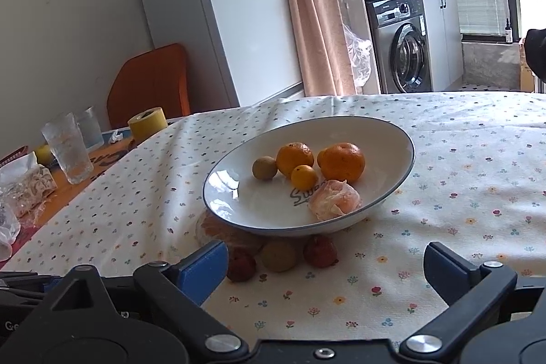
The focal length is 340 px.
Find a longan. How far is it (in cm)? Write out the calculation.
Location: (278, 255)
Edge pixels: (266, 268), (292, 242)
Apparent size = sqrt((292 - 266)**2 + (268 - 242)**2) = 37 px
Actual size ~ 2.8 cm
Depth = focal length * actual size / apparent size = 340 * 2.8 / 37 = 25.7 cm
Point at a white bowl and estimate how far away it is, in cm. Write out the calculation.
Location: (388, 139)
Edge pixels: (202, 193), (413, 163)
Apparent size = sqrt((413 - 202)**2 + (193 - 163)**2) = 213 px
Actual size ~ 19.7 cm
Depth = focal length * actual size / apparent size = 340 * 19.7 / 213 = 31.4 cm
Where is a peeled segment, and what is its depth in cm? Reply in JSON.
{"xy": [335, 199], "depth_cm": 26.1}
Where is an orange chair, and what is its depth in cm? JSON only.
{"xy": [148, 85], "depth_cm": 119.3}
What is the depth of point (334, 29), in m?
1.350
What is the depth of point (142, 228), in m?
0.346
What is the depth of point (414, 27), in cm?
193.8
